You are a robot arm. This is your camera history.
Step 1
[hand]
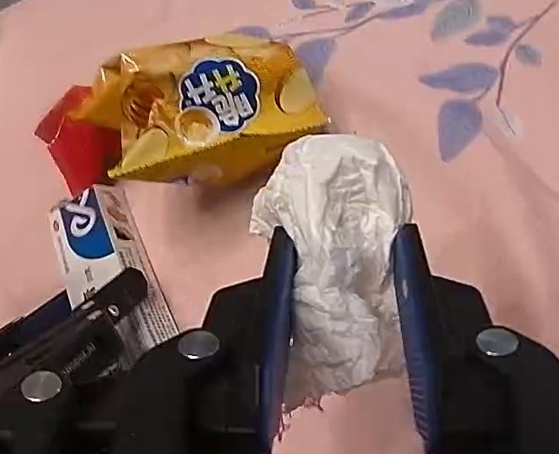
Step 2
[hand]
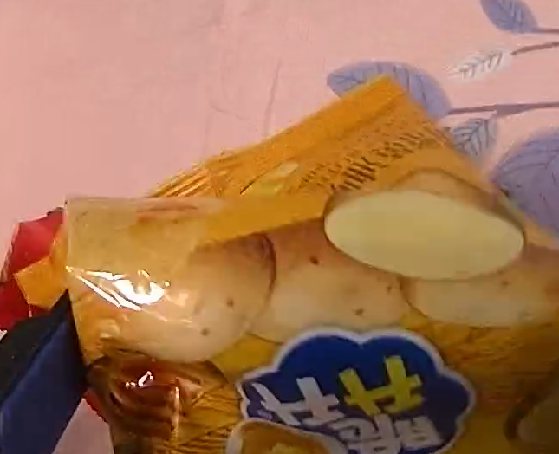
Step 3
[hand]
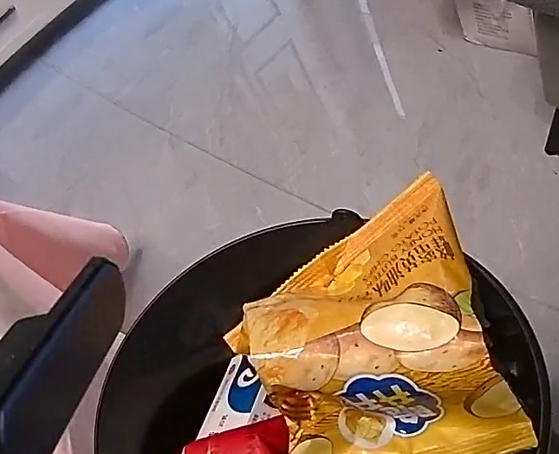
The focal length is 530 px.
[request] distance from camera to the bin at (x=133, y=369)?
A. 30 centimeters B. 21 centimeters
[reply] A
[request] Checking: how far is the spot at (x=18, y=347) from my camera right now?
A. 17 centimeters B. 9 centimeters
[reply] B
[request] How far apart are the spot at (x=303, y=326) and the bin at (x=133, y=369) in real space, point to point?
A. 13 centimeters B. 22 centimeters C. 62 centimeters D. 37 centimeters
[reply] A
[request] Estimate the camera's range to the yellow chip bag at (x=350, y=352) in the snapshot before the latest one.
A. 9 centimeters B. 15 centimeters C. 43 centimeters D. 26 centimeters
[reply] A
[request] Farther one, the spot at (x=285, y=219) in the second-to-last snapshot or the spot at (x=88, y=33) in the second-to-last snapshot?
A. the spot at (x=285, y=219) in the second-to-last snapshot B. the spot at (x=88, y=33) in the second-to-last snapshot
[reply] B
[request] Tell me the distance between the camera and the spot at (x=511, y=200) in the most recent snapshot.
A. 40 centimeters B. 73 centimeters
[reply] B
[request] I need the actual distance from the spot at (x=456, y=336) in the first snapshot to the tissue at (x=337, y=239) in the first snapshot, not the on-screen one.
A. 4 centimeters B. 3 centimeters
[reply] A
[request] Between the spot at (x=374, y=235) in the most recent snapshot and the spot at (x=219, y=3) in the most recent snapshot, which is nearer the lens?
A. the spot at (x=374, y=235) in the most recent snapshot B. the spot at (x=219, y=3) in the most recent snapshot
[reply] A
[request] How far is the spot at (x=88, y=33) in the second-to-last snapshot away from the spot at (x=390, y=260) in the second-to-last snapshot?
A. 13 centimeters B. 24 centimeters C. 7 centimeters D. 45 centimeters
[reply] B
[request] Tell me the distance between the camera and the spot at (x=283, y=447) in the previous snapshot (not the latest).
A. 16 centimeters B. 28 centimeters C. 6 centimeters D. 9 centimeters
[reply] D
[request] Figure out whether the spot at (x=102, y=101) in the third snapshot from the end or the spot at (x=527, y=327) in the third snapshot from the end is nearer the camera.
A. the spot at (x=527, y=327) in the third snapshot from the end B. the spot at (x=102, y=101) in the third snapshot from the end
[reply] A
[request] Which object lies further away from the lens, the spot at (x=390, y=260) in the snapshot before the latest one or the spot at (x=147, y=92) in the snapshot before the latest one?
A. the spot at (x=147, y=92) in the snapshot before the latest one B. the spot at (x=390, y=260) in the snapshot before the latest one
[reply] A
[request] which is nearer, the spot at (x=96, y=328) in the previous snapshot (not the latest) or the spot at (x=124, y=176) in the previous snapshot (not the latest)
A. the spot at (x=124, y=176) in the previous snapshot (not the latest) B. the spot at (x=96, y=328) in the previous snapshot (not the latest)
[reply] B
